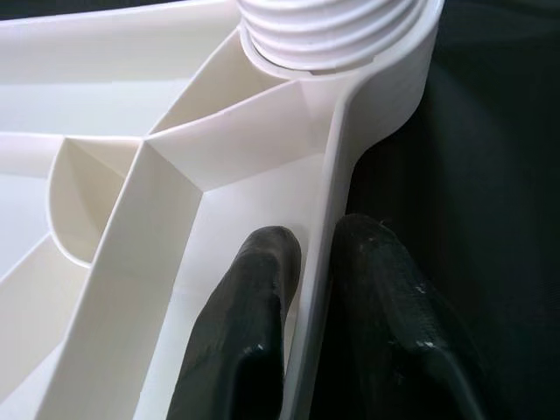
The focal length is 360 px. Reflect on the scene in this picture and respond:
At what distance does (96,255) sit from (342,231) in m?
0.069

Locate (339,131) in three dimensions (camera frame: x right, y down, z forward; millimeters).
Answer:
(15, -21, 94)

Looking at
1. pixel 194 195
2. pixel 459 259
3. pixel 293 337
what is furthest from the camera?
pixel 194 195

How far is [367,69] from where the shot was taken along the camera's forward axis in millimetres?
93

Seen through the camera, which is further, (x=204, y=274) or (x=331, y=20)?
(x=204, y=274)

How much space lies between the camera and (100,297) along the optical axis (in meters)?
0.100

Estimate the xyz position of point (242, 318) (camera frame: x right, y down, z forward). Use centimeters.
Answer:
(-0.7, 1.9, 6.0)

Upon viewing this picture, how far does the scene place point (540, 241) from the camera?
96 millimetres

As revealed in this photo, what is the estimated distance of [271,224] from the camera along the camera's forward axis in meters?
0.125

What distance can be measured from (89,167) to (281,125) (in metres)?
0.075

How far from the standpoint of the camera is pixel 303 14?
8.4 cm

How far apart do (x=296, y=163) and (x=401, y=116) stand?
0.039 meters

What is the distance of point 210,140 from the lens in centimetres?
11.9

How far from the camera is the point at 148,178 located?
118 mm

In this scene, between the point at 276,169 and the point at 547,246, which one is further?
the point at 276,169

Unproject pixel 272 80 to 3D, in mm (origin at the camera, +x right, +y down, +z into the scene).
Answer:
(-3, -40, 110)

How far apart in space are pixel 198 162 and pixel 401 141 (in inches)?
2.84

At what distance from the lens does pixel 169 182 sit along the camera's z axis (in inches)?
5.02

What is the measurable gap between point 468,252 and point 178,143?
96 mm

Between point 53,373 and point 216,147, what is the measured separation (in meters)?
0.078

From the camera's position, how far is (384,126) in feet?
0.376

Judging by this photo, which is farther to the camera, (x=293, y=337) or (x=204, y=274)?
(x=204, y=274)

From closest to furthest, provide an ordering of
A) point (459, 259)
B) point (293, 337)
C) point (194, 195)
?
point (293, 337)
point (459, 259)
point (194, 195)
